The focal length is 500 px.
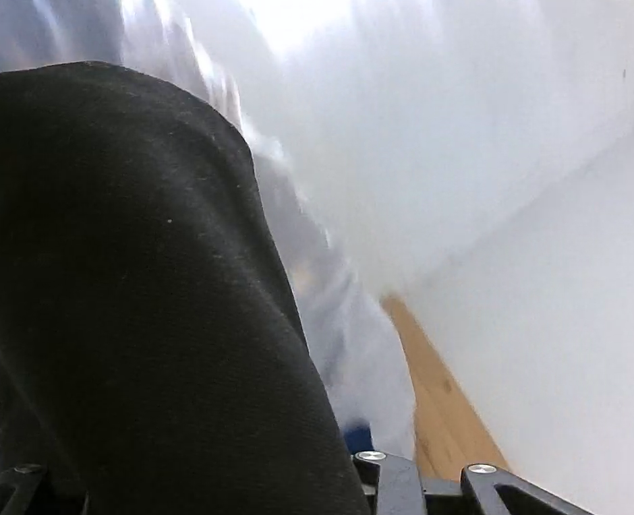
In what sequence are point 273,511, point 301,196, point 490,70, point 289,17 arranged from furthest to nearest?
point 490,70 > point 289,17 > point 301,196 > point 273,511

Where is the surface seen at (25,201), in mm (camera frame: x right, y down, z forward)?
(-46, -10, 72)

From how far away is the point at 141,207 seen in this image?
0.237 ft

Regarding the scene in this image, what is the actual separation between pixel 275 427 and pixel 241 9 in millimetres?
1367

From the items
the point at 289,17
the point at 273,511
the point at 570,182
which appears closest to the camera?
the point at 273,511

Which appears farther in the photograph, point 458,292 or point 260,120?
point 458,292

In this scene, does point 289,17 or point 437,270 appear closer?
point 289,17

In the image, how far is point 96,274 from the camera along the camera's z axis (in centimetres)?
7.1

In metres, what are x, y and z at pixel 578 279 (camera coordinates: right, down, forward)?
(0.871, 0.048, 1.532)

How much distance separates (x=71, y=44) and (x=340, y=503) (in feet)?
2.15

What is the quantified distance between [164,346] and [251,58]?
137.0 centimetres

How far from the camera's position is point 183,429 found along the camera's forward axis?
2.61 inches

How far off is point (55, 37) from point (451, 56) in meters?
1.24

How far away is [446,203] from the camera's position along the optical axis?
173.1 cm

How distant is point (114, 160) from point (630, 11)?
2.17 metres

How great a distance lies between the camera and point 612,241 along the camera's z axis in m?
1.55

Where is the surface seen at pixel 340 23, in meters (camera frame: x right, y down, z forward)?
(0.082, -0.665, 1.333)

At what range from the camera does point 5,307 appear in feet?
0.23

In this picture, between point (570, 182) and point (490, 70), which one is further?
point (570, 182)

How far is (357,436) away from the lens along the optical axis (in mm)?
1080

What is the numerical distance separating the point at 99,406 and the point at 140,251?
0.02m

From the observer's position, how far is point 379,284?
5.936 feet

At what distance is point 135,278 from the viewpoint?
7.1 centimetres
